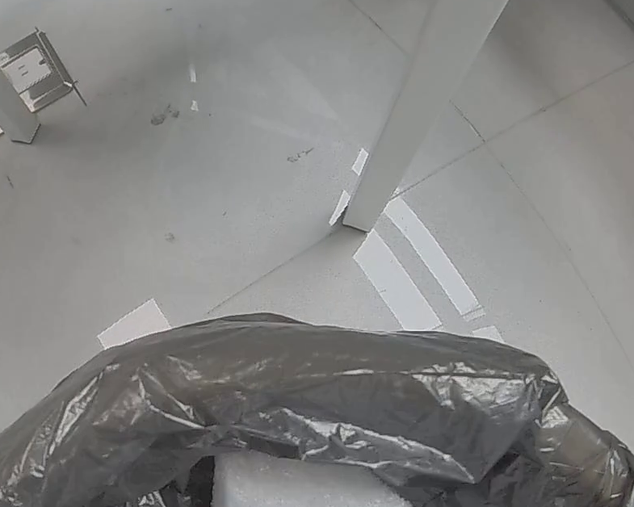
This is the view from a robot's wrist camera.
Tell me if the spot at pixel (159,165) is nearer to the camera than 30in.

yes

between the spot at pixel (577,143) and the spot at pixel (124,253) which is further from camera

the spot at pixel (577,143)

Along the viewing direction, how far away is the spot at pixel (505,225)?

15.6in

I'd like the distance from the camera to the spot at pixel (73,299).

12.4in

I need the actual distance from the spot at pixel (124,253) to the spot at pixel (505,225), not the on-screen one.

13.7in

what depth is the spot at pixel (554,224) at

16.0in

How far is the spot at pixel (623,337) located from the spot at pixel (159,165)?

19.1in

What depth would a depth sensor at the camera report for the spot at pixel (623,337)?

15.0in

